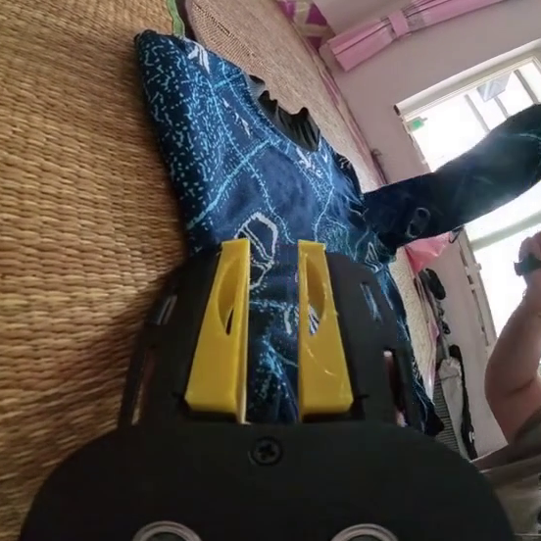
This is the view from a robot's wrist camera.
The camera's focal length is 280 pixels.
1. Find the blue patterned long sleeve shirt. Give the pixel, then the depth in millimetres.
(241, 152), 228 millimeters
